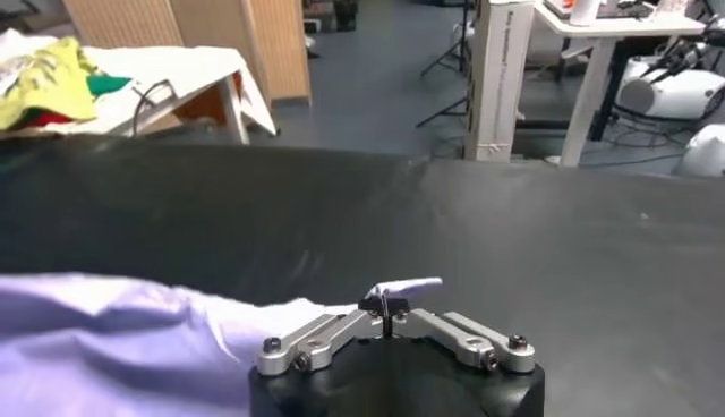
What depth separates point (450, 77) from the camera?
3.092 metres

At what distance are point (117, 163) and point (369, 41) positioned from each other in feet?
13.264

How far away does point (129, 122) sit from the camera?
80.5 centimetres

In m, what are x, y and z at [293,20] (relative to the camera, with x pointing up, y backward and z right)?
(1.246, -2.380, -0.457)

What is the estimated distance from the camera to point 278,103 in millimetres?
2896

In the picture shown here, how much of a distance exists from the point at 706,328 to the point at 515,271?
152 mm

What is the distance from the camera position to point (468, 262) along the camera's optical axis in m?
0.383

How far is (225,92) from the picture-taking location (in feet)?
3.861

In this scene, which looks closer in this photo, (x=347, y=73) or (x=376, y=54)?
(x=347, y=73)

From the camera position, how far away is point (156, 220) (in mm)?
473

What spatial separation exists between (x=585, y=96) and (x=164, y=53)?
1.352 meters

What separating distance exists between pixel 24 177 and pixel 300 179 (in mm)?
455

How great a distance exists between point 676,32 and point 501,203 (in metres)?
0.957

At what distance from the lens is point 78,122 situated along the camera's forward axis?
0.738 meters

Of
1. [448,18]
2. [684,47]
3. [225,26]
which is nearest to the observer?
[684,47]

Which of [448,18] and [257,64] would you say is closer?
[257,64]

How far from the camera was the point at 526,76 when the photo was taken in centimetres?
297.2

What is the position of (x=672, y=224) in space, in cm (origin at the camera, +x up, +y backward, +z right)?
(-1.1, -40.2, 33.5)

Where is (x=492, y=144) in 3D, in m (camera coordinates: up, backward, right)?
(0.234, -1.234, 0.422)

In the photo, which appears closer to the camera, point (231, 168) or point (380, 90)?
point (231, 168)

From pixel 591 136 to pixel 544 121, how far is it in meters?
0.272

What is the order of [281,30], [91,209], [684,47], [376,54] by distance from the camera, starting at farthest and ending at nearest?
[376,54] → [281,30] → [684,47] → [91,209]

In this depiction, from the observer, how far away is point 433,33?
4.226m
